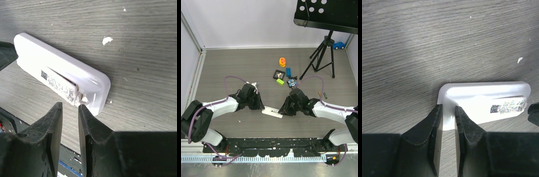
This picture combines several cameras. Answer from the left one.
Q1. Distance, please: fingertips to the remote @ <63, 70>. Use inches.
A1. 1.4

